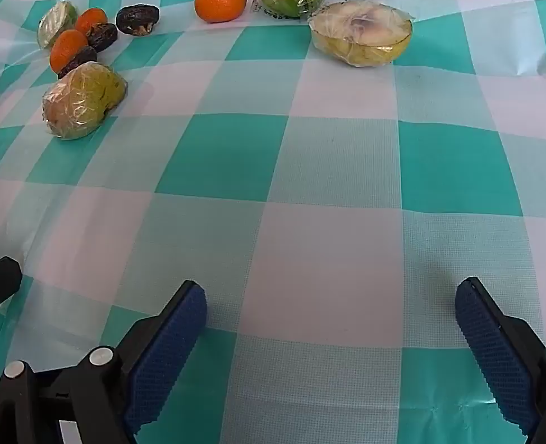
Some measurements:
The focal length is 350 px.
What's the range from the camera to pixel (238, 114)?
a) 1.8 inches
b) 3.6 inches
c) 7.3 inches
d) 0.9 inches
c)
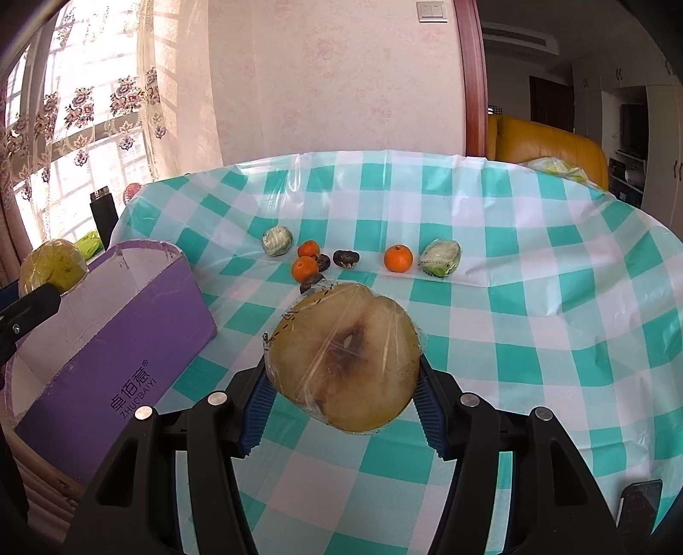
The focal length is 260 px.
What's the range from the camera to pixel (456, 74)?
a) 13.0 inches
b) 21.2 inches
b)
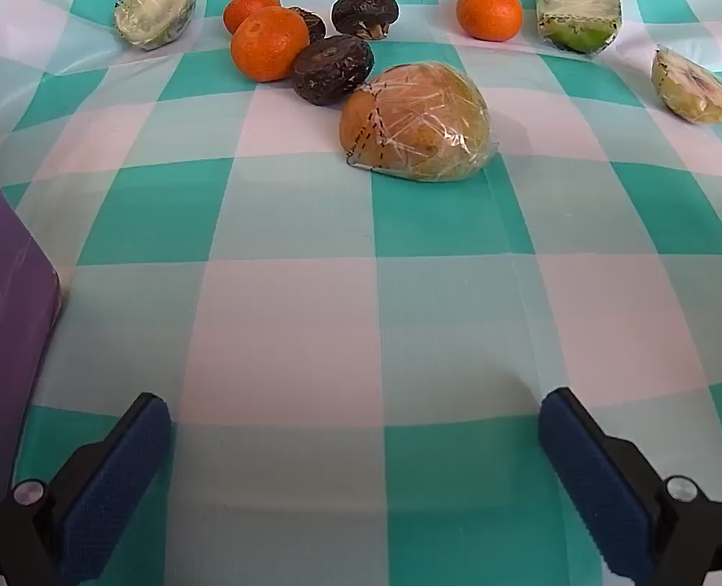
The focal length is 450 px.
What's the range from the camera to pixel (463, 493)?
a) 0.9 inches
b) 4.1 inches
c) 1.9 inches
b)
